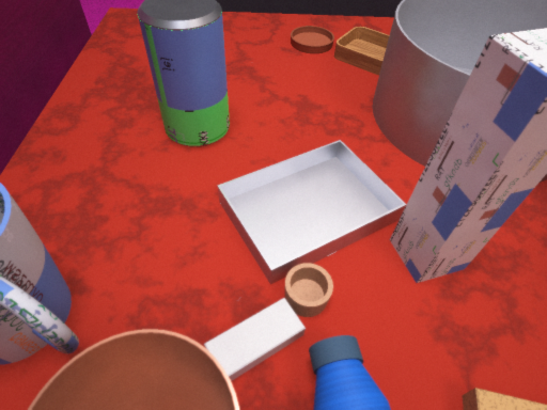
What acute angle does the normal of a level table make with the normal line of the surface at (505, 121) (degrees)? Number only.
90
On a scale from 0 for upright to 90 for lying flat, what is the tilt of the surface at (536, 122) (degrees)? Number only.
0
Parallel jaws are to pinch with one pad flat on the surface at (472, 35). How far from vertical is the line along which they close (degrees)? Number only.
89
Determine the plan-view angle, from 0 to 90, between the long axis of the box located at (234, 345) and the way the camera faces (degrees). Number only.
55
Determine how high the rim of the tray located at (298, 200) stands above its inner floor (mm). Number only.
19
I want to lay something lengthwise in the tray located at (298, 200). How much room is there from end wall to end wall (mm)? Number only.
123
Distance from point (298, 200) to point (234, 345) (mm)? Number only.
139
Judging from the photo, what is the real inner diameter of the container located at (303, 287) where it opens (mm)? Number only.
26
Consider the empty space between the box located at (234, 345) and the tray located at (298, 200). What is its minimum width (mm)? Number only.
19
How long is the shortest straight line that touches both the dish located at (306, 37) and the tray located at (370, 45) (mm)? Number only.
10
